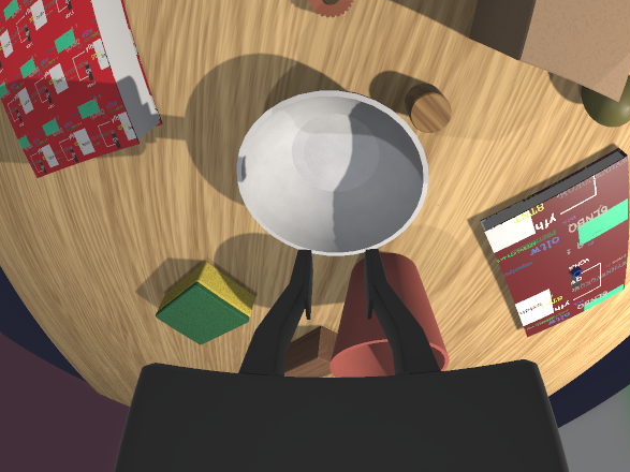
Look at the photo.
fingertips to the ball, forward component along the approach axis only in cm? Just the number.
5.3
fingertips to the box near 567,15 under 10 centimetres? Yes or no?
no
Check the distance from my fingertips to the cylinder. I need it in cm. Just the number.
10.1
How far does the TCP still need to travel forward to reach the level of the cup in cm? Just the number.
1.3
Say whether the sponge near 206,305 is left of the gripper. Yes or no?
yes
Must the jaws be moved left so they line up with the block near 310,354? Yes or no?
yes
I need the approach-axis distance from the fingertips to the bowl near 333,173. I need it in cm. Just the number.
9.6
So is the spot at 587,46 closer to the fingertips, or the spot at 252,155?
spot at 252,155
